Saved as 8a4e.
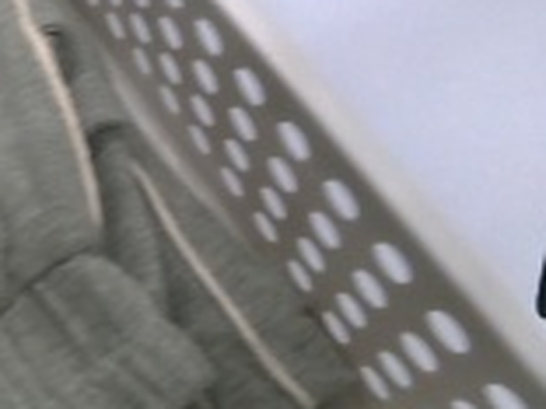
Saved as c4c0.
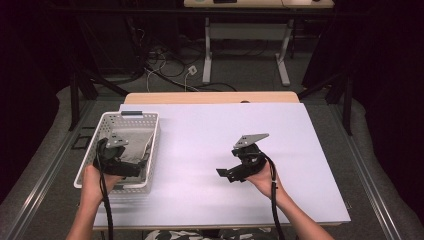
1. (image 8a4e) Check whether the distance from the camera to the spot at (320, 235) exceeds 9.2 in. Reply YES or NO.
NO
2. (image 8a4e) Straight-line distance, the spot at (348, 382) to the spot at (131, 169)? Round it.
approx. 3 in
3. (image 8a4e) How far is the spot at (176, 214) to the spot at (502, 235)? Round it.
approx. 4 in
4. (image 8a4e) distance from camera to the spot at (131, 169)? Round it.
approx. 8 in
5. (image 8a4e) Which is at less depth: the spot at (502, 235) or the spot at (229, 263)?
the spot at (229, 263)
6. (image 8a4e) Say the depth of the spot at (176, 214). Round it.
approx. 8 in
